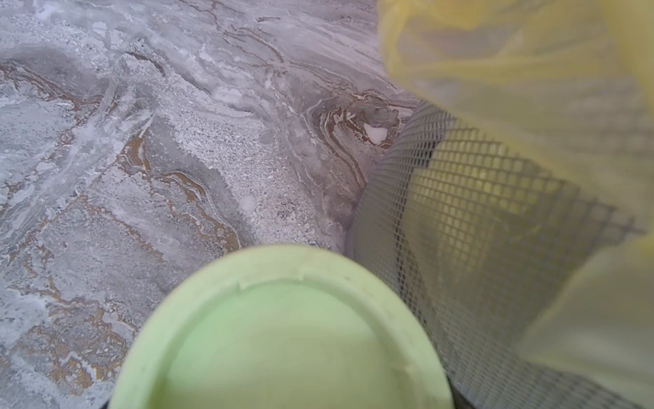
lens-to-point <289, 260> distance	8.2 cm
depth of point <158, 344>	6.9 cm
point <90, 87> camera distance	23.7 cm
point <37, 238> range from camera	19.0 cm
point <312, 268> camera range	8.2 cm
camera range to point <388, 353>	8.3 cm
